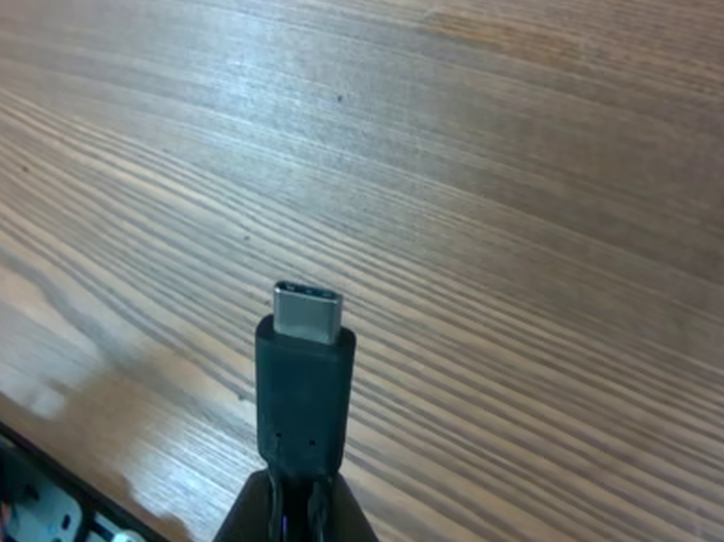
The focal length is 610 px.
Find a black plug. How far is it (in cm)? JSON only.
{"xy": [306, 344], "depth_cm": 8.3}
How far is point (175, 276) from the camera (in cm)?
40.3
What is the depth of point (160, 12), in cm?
42.1
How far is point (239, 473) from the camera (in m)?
0.38
